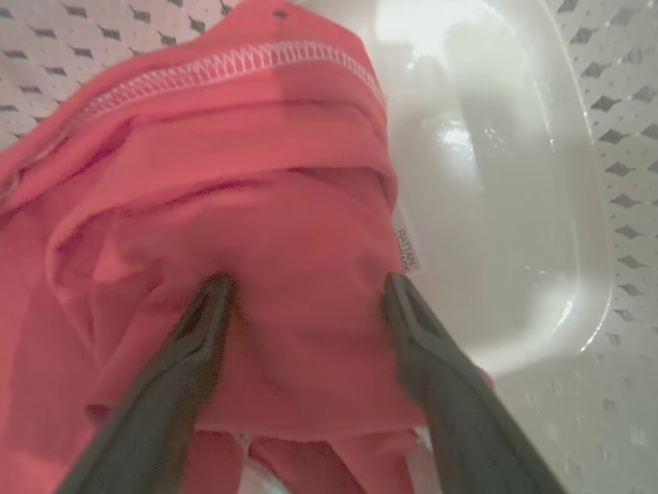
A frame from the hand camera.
- Has the point at 471,237 got more than 43 centimetres of space between it and the camera?
- no
- Is the gap between the camera and the point at 644,365 smaller than 40 centimetres?
- yes
- distance camera the point at 592,155
Roughly is fine.
- roughly 17 centimetres
- Estimate the distance between the camera and the point at 622,467. Roughly is fine.
- roughly 21 centimetres
- How long would a straight line from the point at 592,155 to the point at 411,161 be? Roughly is fine.
- roughly 8 centimetres
- How far into the scene is the point at 463,89, counting from the camera? Roughly is fine.
- roughly 16 centimetres
